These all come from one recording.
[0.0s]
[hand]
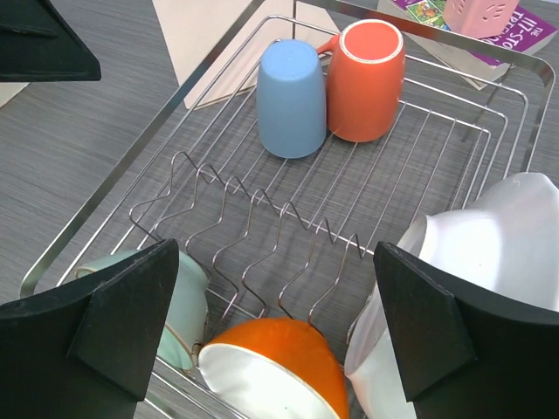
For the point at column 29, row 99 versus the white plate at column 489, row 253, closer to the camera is the white plate at column 489, row 253.
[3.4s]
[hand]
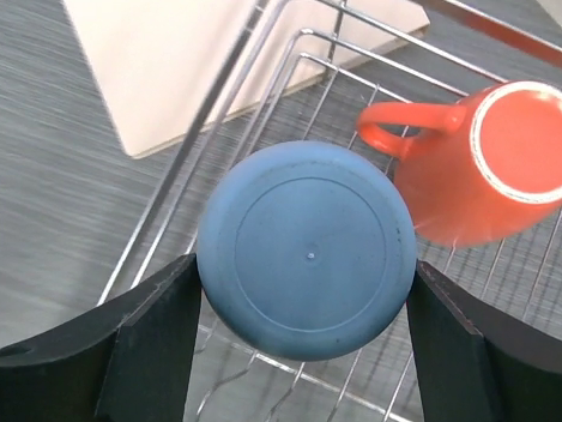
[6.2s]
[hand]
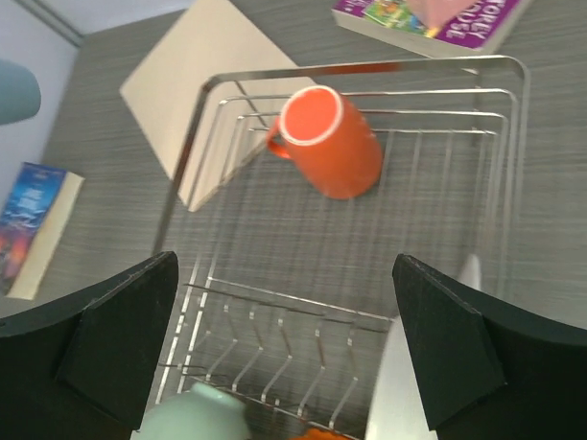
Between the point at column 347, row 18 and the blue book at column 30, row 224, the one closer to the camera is the point at column 347, row 18.
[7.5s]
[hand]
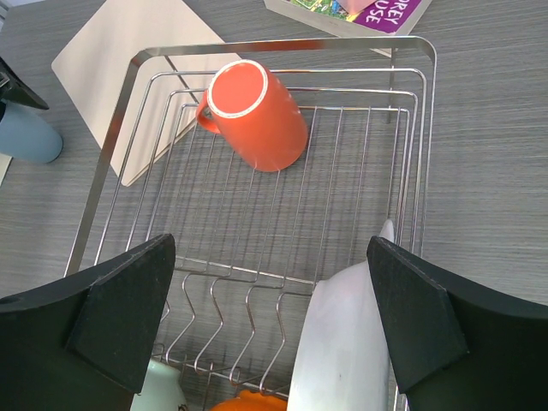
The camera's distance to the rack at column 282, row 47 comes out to 31.5 cm.
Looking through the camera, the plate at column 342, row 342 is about 16.3 cm away.
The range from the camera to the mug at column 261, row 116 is 28.7 cm.
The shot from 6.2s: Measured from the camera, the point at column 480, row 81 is 39.8 cm away.
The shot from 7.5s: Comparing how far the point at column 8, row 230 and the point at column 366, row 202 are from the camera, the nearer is the point at column 366, row 202.
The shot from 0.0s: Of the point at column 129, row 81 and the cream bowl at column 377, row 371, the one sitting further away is the point at column 129, row 81.
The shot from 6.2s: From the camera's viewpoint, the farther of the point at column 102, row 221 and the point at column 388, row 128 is the point at column 102, row 221.
